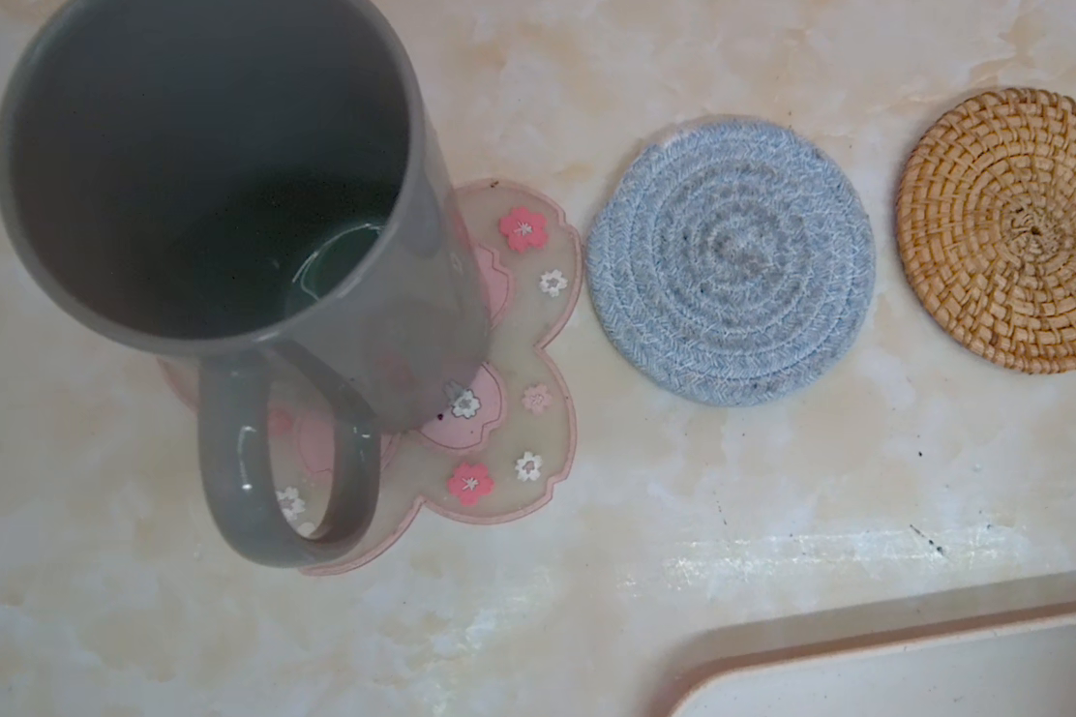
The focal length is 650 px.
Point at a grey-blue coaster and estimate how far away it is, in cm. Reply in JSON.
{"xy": [733, 231], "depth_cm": 24.6}
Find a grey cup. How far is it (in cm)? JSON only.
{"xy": [224, 187], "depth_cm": 18.1}
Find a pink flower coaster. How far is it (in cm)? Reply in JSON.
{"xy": [482, 465], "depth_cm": 23.2}
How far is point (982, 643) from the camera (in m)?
0.229
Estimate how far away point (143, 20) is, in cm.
13.6
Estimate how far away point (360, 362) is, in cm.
15.3
